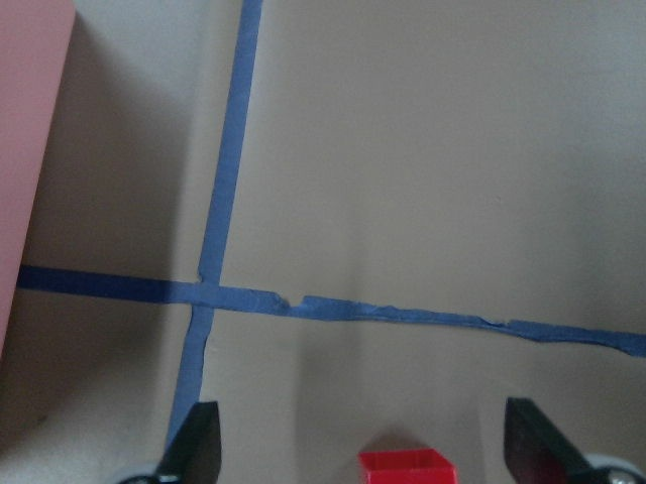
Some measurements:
Could you check which is nearer to the camera, the point at (12, 143) or the point at (502, 157)? Pretty sure it's the point at (12, 143).
What's the distance from my viewpoint to the point at (100, 429)? A rough figure will do. Roughly 7 in.
How far apart, point to point, are the point at (427, 260) and the point at (100, 429)? A rough figure will do. That's roughly 6 in.
Can you measure the point at (606, 162) to the point at (63, 149)? A rough figure will do. Just about 10 in.
What is the distance between the camera and the point at (427, 260)? A rough figure will do. Approximately 8 in.
